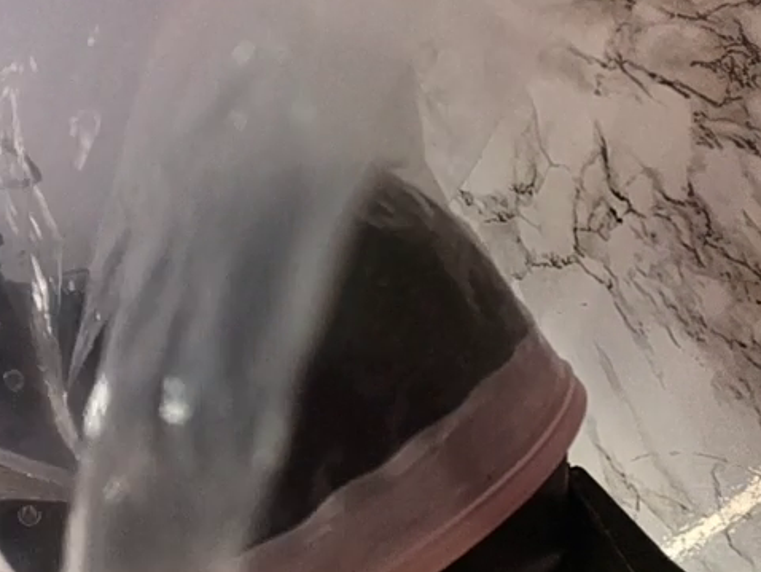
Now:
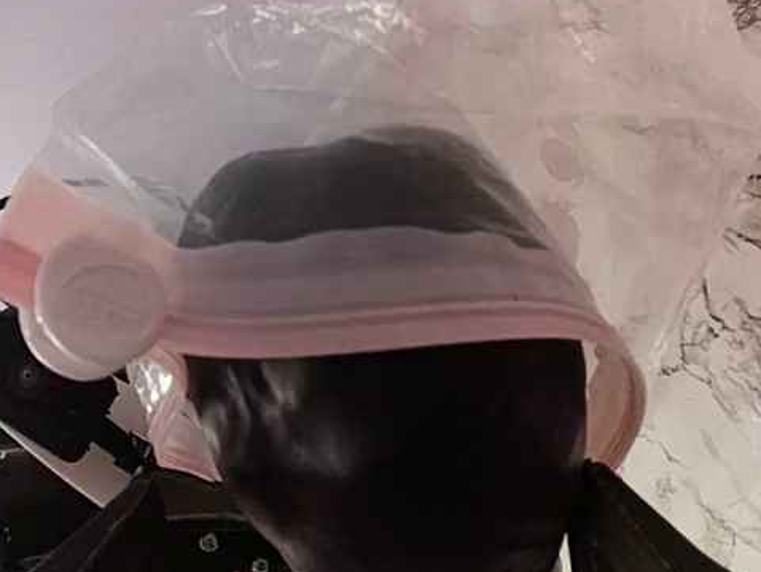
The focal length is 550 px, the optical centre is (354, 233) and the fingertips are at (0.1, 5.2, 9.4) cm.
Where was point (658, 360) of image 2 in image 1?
[544, 247]
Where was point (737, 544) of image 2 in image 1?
[642, 509]
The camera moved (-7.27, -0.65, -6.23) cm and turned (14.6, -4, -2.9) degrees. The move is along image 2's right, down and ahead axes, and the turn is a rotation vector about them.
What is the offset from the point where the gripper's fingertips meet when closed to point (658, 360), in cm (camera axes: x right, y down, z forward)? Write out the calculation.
Same point in image 1: (544, 247)
Lens distortion: too large to triangulate
Depth by eye ≈ 25.4 cm
Right of the camera ≈ 16.0 cm
Down from the camera ≈ 6.7 cm
From the fingertips = (right, down, depth) - fingertips = (16.0, 6.7, 25.4) - (0.1, 5.2, 9.4) = (15.9, 1.5, 16.0) cm
Between the fingers? no
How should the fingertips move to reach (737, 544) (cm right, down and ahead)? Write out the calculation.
Same point in image 1: (642, 509)
Lens distortion: too large to triangulate
Depth by eye ≈ 18.1 cm
Right of the camera ≈ 17.6 cm
Down from the camera ≈ 14.2 cm
From the fingertips = (right, down, depth) - fingertips = (17.6, 14.2, 18.1) - (0.1, 5.2, 9.4) = (17.5, 9.0, 8.7) cm
Between the fingers? no
